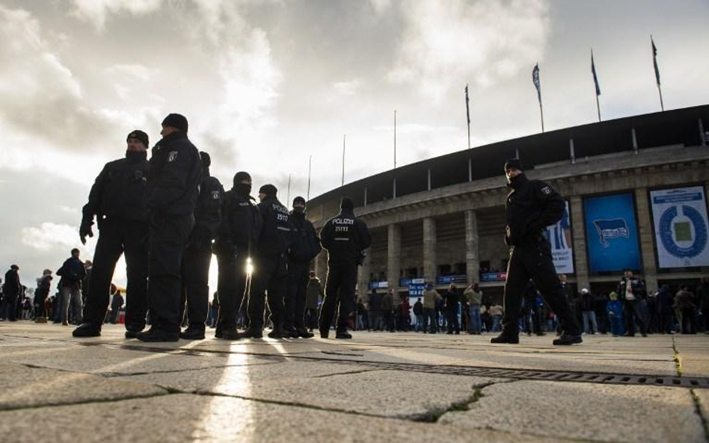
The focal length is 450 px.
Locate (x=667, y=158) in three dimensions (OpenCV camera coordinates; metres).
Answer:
(17.47, -3.51, 25.00)

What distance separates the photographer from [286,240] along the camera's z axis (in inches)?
217

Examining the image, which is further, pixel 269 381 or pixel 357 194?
pixel 357 194

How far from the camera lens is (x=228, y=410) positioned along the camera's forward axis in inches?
38.9

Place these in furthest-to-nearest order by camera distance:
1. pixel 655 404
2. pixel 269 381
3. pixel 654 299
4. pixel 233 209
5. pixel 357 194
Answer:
pixel 357 194, pixel 654 299, pixel 233 209, pixel 269 381, pixel 655 404

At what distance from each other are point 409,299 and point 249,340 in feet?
70.6

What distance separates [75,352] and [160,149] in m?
2.01

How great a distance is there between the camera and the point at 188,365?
190 cm

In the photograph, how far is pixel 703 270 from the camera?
24.2 metres

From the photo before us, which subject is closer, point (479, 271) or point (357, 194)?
point (479, 271)

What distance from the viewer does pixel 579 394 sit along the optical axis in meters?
1.33

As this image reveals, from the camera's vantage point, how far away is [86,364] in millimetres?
1836

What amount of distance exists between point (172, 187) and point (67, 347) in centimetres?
145

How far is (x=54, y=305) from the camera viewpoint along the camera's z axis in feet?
54.4

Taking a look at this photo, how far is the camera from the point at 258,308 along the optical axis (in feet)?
17.1

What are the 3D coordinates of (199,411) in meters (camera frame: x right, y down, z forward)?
(-0.33, 0.41, 0.96)

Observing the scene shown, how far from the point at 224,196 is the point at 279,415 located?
14.8 feet

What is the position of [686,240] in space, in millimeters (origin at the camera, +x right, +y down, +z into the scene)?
(17647, 995, 23828)

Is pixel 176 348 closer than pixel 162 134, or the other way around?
pixel 176 348

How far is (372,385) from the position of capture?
4.66ft

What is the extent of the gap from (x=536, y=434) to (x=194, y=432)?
638 millimetres

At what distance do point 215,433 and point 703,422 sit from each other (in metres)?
0.99

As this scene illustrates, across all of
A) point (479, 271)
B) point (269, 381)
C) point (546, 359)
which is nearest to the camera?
point (269, 381)
